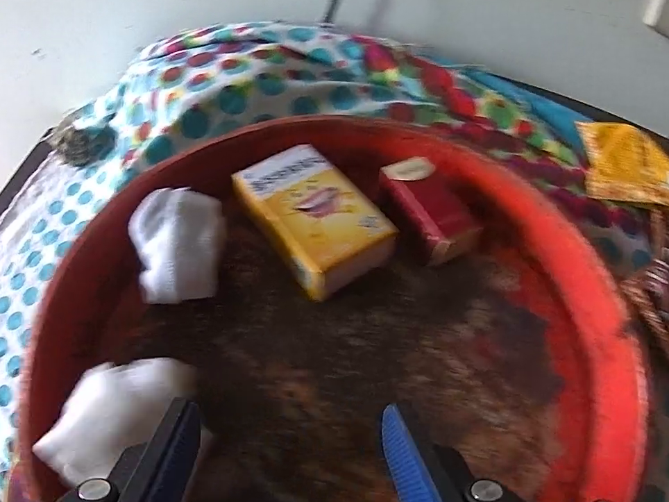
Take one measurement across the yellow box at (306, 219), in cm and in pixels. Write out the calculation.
Actual size ≈ 5.8 cm
Edges: (273, 243), (354, 186)
Size in the image = sqrt((354 - 273)^2 + (243 - 186)^2) = 99 px
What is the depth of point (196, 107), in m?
0.297
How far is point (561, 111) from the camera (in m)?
0.311
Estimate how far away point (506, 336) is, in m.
0.222
